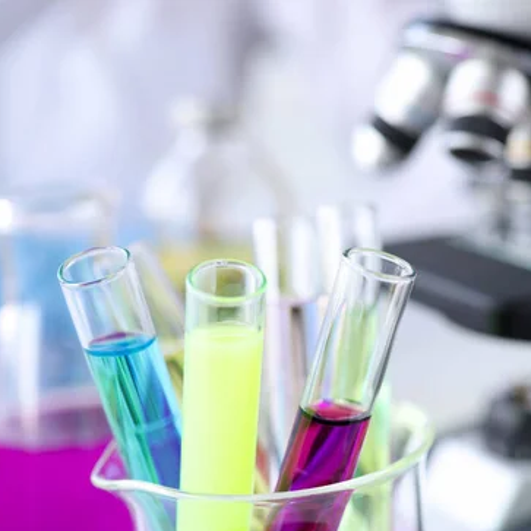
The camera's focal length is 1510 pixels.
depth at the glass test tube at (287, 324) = 33 centimetres
